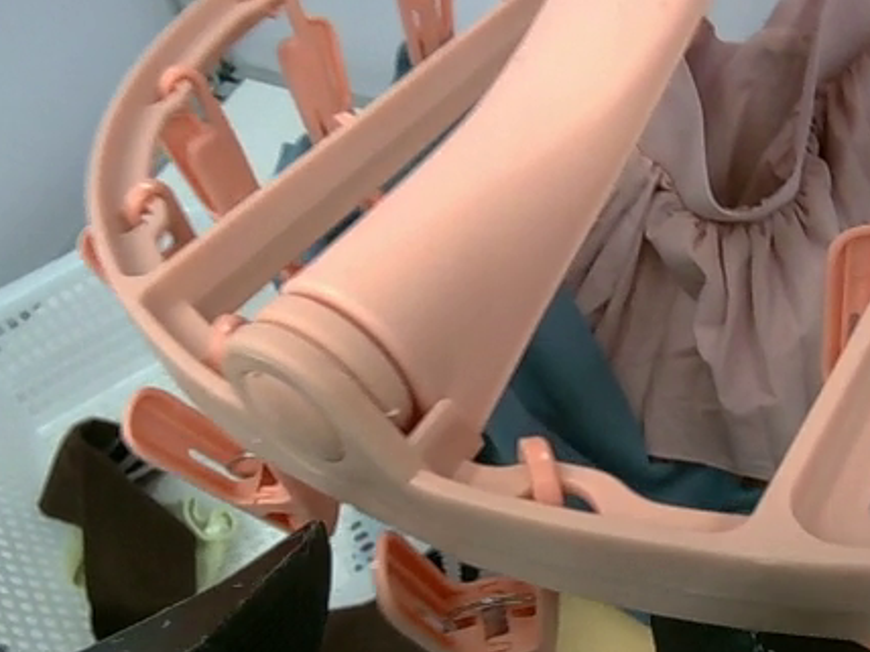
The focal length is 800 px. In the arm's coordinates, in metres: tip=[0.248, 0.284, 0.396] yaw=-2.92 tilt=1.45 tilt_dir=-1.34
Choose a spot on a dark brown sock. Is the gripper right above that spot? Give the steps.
Dark brown sock: at (137, 553)
Going straight down, the gripper lands at: (485, 537)
Error right in the picture ≈ -0.260 m
Error up in the picture ≈ 0.153 m (as if seen from straight overhead; perspective puts the point's pixel below the landing spot)
Picture right, in the arm's axes = (cos(yaw), sin(yaw)) = (cos(-2.92), sin(-2.92)) = (-0.976, -0.220)
Picture up, in the arm's axes = (-sin(yaw), cos(yaw)) = (0.220, -0.976)
Move = error right · picture right + error up · picture up = -0.260 · (-0.976, -0.220) + 0.153 · (0.220, -0.976) = (0.287, -0.092) m
Goal = tip + move = (0.248, 0.284) + (0.287, -0.092) = (0.535, 0.192) m
Length of the move = √(0.287² + (-0.092)²) = 0.301 m
Lined up (within 0.02 m)? 0.301 ≥ 0.02, so no
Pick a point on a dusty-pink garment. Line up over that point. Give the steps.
Dusty-pink garment: at (771, 149)
Going straight down, the gripper lands at: (485, 537)
Error right in the picture ≈ 0.124 m
Error up in the picture ≈ 0.251 m
Picture right, in the arm's axes = (cos(yaw), sin(yaw)) = (cos(-2.92), sin(-2.92)) = (-0.976, -0.220)
Picture up, in the arm's axes = (-sin(yaw), cos(yaw)) = (0.220, -0.976)
Move = error right · picture right + error up · picture up = 0.124 · (-0.976, -0.220) + 0.251 · (0.220, -0.976) = (-0.066, -0.272) m
Goal = tip + move = (0.248, 0.284) + (-0.066, -0.272) = (0.182, 0.012) m
Length of the move = √((-0.066)² + (-0.272)²) = 0.280 m
Lined up already (within 0.02 m)? 0.280 ≥ 0.02, so no
